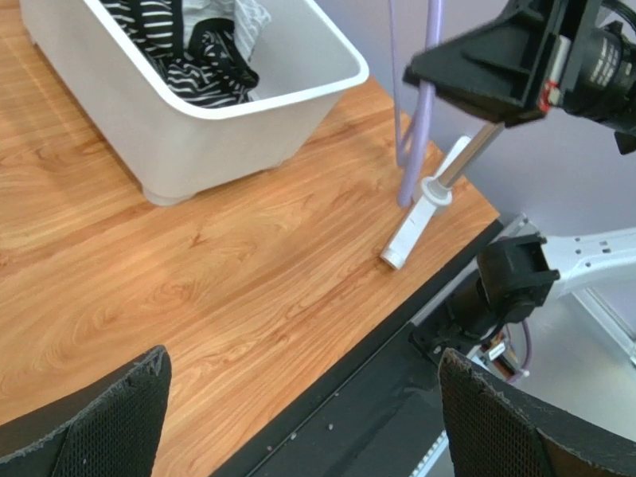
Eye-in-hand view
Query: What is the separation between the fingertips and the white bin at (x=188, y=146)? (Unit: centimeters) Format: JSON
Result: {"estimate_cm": 38.2}
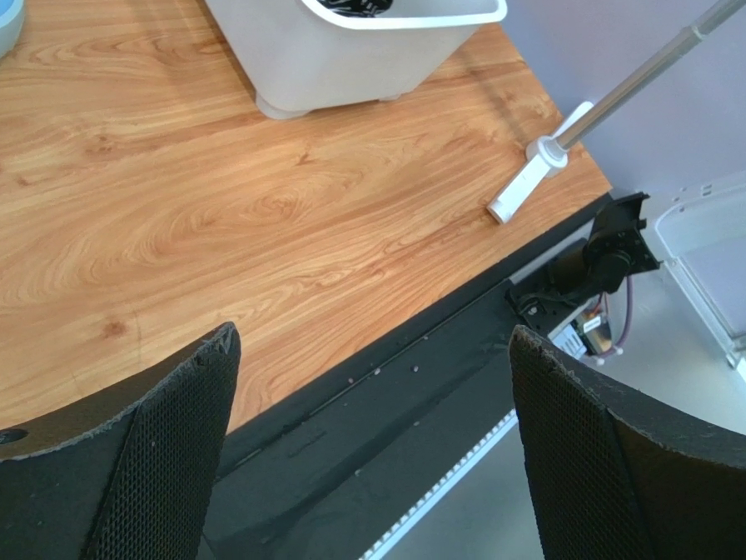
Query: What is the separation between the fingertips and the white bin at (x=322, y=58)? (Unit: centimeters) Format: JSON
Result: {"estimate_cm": 40.1}
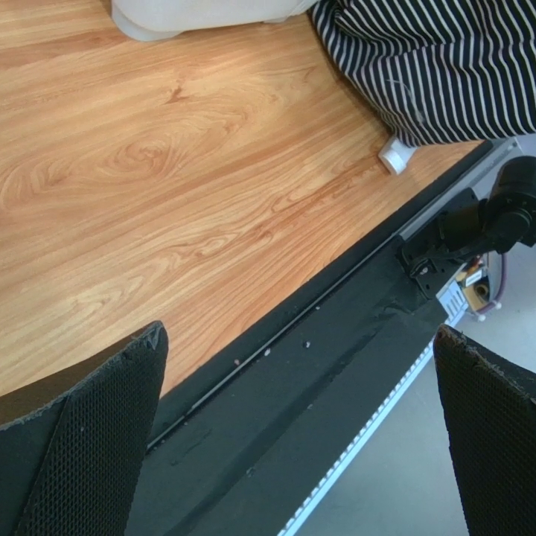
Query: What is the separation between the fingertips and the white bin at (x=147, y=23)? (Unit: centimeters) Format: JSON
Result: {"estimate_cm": 34.8}
